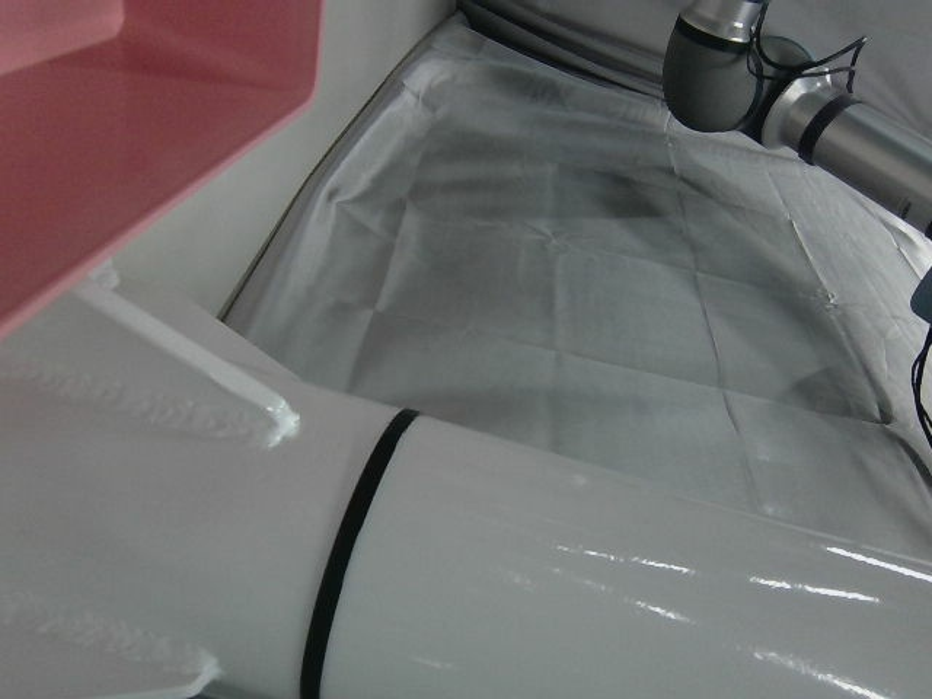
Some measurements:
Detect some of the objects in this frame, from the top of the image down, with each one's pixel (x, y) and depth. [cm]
red plastic bin: [112, 112]; 28.1 cm
gray cloth sheet: [510, 245]; 80.4 cm

